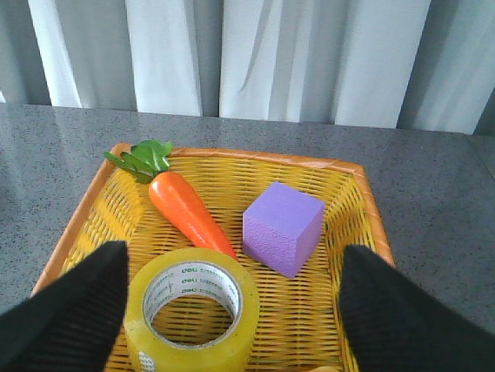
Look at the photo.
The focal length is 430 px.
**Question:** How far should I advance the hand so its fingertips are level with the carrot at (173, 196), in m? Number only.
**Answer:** 0.304

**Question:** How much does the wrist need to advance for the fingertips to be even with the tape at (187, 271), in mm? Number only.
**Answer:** 234

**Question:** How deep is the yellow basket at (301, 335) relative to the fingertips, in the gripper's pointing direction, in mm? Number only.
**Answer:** 214

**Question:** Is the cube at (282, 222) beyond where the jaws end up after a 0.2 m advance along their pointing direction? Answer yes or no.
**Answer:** Yes

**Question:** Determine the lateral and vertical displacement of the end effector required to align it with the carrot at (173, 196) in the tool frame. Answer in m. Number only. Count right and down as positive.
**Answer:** [-0.069, 0.109]

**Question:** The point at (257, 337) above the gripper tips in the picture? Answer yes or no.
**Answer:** No

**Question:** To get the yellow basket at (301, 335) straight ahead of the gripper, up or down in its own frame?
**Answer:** down

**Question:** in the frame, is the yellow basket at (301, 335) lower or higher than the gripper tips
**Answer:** Lower

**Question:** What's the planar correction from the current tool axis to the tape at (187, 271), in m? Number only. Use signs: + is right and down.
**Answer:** [-0.048, 0.152]

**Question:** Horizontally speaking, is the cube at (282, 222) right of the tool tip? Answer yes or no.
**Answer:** Yes

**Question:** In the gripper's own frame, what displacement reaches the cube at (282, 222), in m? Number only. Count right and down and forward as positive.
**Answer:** [0.040, 0.120, 0.267]

